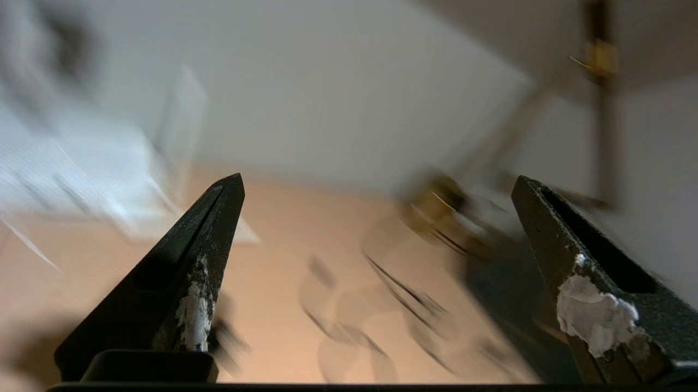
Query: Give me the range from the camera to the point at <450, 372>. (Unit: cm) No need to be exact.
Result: 57
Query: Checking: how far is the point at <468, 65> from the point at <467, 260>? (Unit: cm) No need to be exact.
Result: 46
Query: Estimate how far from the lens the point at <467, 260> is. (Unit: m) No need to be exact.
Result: 0.84
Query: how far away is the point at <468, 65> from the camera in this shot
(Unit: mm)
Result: 573
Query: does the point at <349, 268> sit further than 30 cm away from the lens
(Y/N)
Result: Y
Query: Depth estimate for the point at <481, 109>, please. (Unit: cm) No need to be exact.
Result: 66
